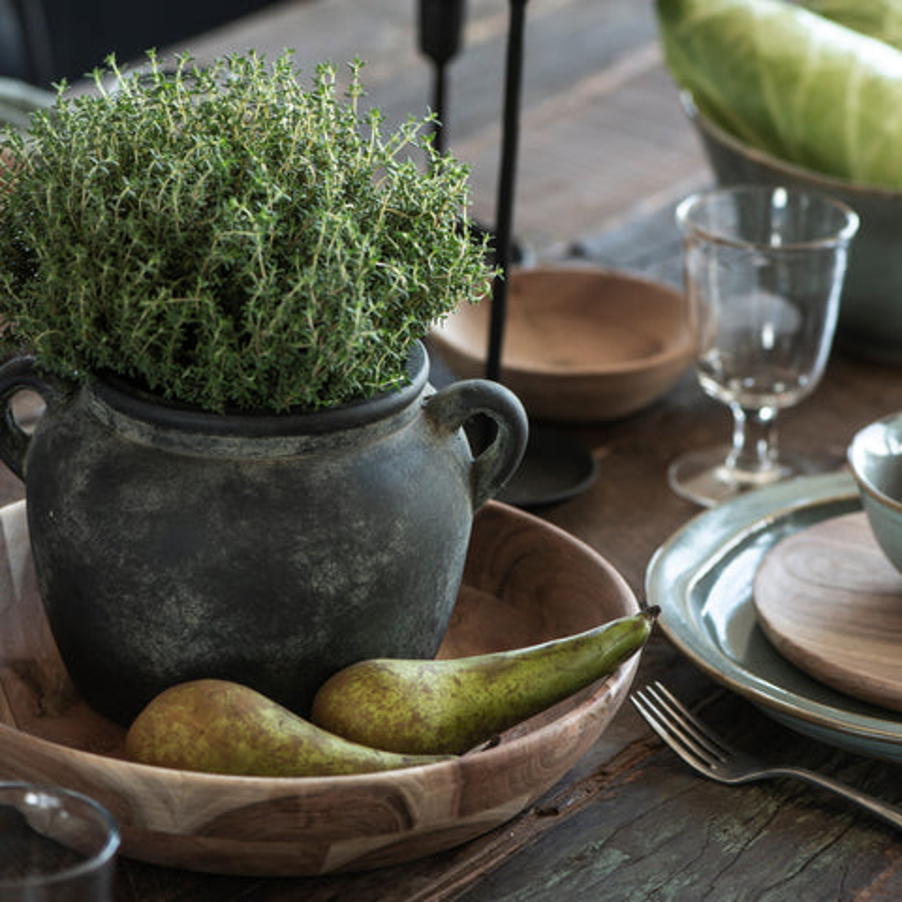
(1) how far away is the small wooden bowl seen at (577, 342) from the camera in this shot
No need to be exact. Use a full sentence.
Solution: From the viewpoint of this photo, the small wooden bowl seen at (577, 342) is 111cm away.
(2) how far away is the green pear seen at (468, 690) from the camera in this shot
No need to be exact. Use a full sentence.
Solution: From the viewpoint of this photo, the green pear seen at (468, 690) is 74cm away.
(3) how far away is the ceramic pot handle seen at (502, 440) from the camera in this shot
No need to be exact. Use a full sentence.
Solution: From the viewpoint of this photo, the ceramic pot handle seen at (502, 440) is 78cm away.
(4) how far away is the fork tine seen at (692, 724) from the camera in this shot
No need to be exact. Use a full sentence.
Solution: From the viewpoint of this photo, the fork tine seen at (692, 724) is 82cm away.
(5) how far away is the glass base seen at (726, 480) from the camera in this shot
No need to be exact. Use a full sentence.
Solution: From the viewpoint of this photo, the glass base seen at (726, 480) is 102cm away.
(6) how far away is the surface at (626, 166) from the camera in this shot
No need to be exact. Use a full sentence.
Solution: From the viewpoint of this photo, the surface at (626, 166) is 136cm away.
